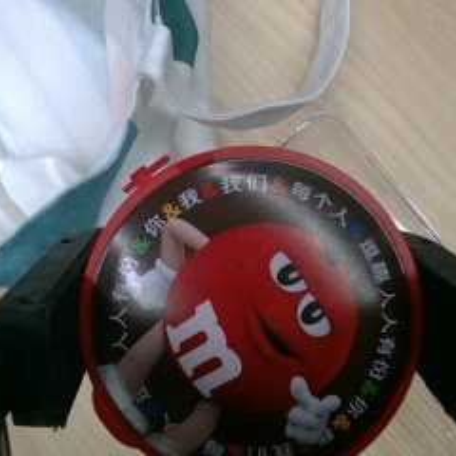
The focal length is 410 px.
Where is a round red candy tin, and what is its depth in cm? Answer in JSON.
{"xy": [251, 327], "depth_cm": 7.4}
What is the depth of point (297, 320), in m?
0.074
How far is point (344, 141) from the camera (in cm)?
27.1
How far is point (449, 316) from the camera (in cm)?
7.2
